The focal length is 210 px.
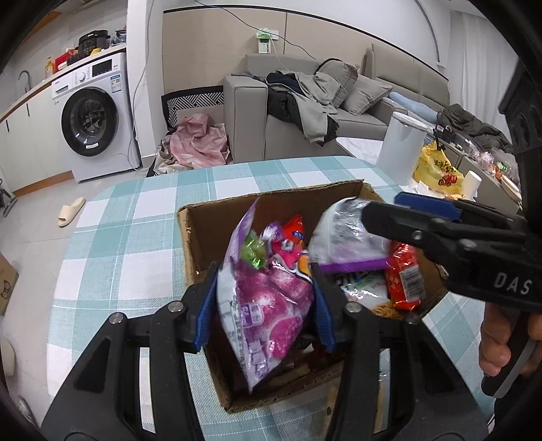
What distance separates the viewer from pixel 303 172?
484 millimetres

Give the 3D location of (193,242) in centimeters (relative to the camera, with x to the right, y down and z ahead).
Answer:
(-7.1, 3.0, 19.8)

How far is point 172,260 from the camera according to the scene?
29.9 cm

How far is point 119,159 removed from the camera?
1274mm

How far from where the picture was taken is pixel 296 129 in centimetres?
124.8

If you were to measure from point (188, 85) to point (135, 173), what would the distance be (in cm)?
103.7

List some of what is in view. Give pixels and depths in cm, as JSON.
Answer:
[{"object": "purple snack bag", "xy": [264, 305], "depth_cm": 8.8}, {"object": "checked worktop", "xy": [136, 237], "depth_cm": 32.3}, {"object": "cardboard box", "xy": [217, 224], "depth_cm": 22.5}]

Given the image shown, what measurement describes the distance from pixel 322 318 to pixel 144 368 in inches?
9.54

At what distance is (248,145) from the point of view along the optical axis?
4.196 ft

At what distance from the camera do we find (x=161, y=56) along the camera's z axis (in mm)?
1344

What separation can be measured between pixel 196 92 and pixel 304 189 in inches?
79.35

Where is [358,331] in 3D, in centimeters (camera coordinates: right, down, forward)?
(3.4, 4.3, 6.1)

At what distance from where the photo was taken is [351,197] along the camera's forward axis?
0.267 meters

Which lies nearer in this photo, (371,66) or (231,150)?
(231,150)

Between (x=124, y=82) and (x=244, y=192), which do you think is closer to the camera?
(x=244, y=192)

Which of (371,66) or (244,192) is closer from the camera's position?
(244,192)

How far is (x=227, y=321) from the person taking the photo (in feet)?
0.265

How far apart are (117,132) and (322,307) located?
1640 millimetres
